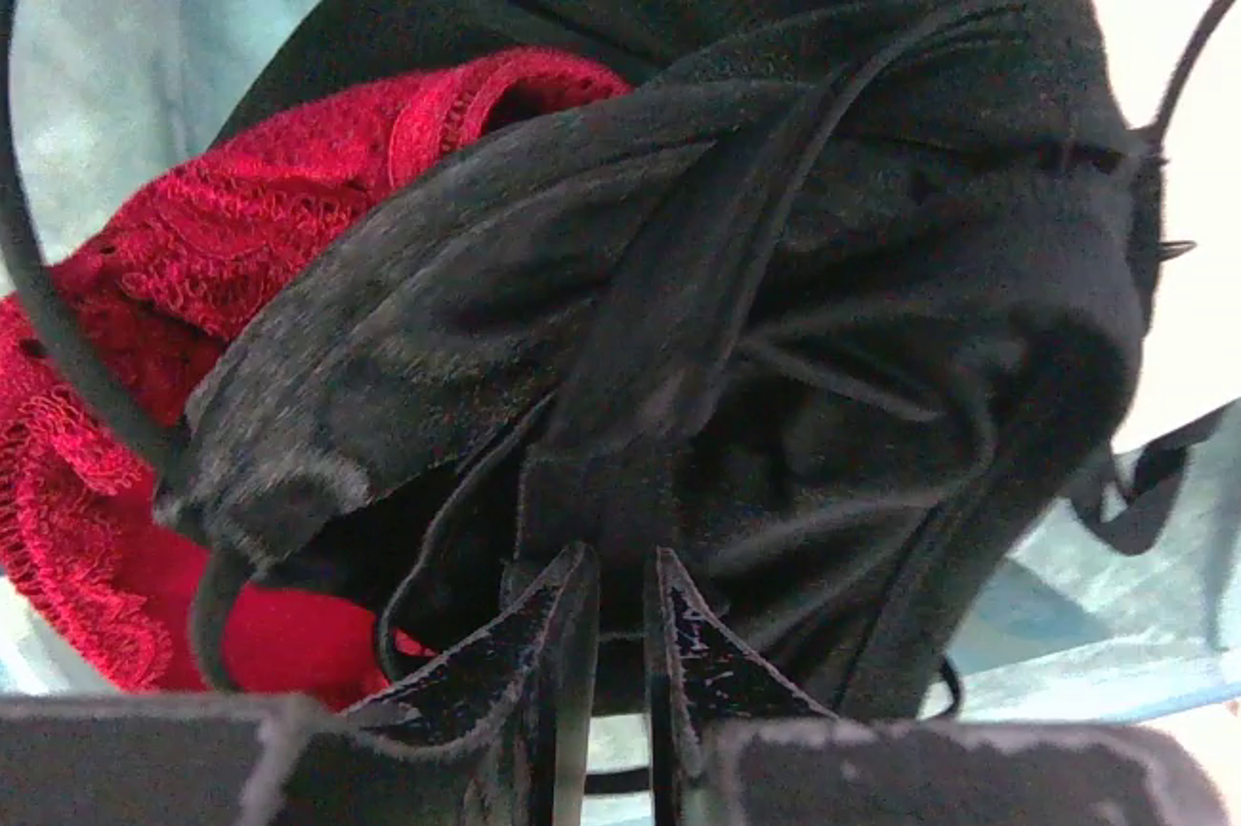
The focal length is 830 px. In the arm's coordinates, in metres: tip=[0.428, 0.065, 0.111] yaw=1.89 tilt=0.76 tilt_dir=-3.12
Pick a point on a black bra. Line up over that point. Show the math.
Black bra: pixel (764, 287)
Where the gripper would land: (549, 471)
Gap right in the image: about 0.018 m
Gap up in the image: about 0.048 m
Image right, in the arm's axes = (cos(yaw), sin(yaw)) = (cos(1.89), sin(1.89)) = (-0.314, 0.949)
Image up, in the arm's axes = (-sin(yaw), cos(yaw)) = (-0.949, -0.314)
Move = gap right * image right + gap up * image up = 0.018 * (-0.314, 0.949) + 0.048 * (-0.949, -0.314) = (-0.051, 0.002) m
New position = tip + move = (0.428, 0.065) + (-0.051, 0.002) = (0.377, 0.067) m
Distance to move = sqrt((-0.051)^2 + 0.002^2) = 0.051 m
Lined up to begin with (within 0.02 m)? 0.051 >= 0.02, so no
